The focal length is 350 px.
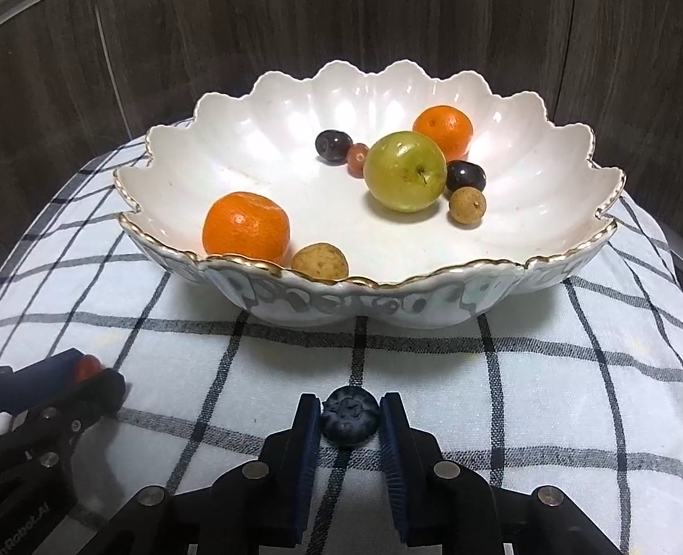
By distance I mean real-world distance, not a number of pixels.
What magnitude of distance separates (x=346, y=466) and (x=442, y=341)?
0.07m

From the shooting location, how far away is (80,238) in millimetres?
230

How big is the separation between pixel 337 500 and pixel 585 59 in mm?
486

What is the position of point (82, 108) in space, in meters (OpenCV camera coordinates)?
(-0.355, -0.243, 0.343)

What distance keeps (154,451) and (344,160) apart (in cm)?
22.5

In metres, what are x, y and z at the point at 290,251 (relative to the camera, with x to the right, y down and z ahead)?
(-0.028, -0.014, 0.190)

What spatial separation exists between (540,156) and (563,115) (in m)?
0.25

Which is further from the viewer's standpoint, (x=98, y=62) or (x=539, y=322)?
(x=98, y=62)

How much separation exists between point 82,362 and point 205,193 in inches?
5.21

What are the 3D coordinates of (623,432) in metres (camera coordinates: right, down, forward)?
(0.124, 0.064, 0.105)

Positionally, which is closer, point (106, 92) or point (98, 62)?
point (98, 62)

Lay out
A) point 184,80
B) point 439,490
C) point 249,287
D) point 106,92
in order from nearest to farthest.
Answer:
point 439,490 → point 249,287 → point 106,92 → point 184,80

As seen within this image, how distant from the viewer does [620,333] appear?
140 mm

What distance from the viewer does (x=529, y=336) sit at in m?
0.15

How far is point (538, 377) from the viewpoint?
0.13 metres

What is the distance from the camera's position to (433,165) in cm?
18.1

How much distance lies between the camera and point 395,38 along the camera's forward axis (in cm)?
49.8

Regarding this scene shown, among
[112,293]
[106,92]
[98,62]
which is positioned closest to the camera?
[112,293]

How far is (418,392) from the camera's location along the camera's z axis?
13.5 cm

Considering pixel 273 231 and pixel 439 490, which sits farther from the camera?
pixel 273 231

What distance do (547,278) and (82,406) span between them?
7.35 inches

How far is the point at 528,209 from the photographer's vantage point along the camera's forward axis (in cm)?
19.3

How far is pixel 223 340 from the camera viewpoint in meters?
0.16
